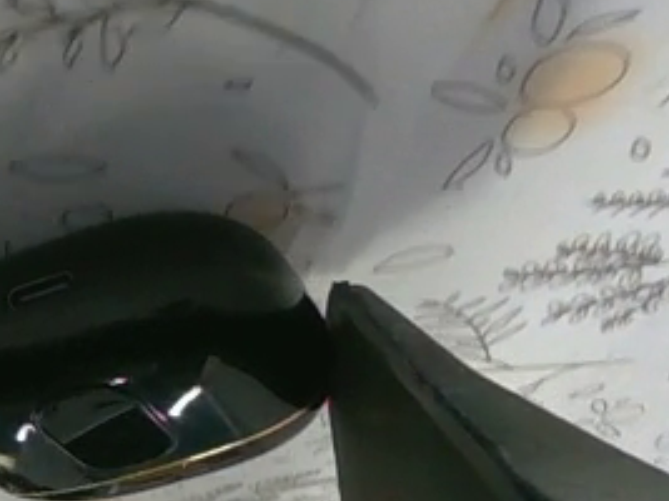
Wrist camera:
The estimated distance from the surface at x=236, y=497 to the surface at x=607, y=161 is 11 cm.
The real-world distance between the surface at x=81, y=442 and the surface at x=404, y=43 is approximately 6 cm.
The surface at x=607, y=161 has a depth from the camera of 15 cm.
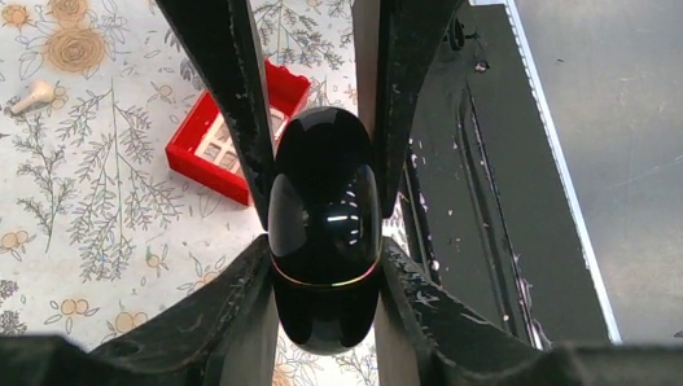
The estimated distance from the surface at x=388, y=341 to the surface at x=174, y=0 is 8 cm.
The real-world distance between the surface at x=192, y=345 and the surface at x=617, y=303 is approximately 41 cm.
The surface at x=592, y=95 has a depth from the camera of 48 cm.
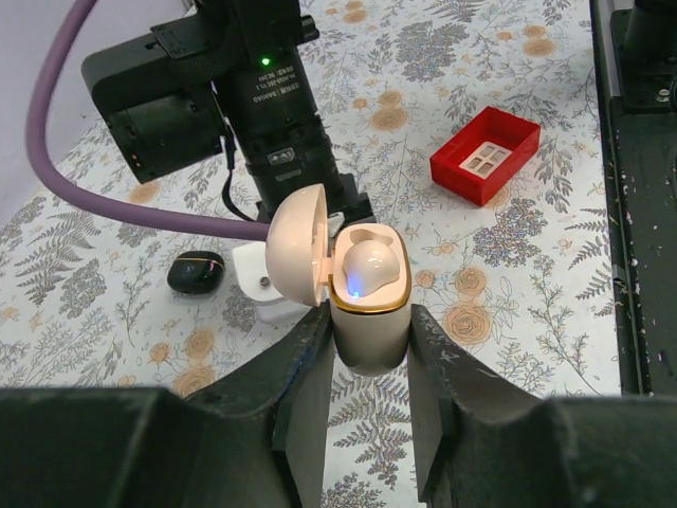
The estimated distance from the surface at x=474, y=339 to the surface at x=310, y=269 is 28 cm.
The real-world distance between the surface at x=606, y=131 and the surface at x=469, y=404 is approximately 49 cm.
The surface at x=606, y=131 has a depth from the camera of 46 cm.
